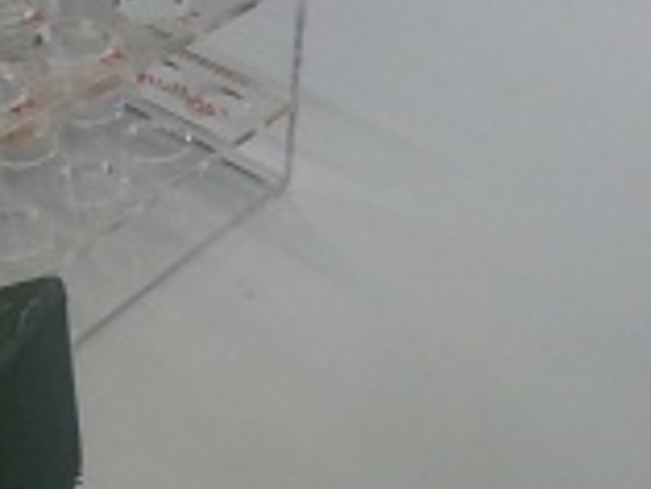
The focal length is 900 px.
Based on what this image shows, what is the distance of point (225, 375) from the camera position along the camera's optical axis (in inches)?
8.67

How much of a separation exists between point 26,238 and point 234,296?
5.9 centimetres

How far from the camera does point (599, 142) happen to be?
31.0cm

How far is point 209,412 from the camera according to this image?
0.21 m

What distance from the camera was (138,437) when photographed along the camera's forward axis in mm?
204

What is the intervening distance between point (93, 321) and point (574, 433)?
4.83 inches

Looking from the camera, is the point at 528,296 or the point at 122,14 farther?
the point at 528,296

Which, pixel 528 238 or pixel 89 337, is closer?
pixel 89 337

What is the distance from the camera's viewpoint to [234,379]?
0.22m

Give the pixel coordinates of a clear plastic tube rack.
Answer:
(55, 159)

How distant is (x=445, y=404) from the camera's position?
0.22m

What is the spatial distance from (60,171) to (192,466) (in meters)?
0.07

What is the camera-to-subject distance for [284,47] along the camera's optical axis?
0.34 m

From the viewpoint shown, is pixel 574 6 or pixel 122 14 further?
pixel 574 6

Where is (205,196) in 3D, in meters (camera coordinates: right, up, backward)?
(-0.036, 0.013, -0.269)

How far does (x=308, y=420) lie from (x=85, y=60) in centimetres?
9.5

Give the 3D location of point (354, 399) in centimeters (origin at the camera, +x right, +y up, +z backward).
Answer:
(0.7, -3.8, -21.8)

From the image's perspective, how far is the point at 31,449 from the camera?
86mm
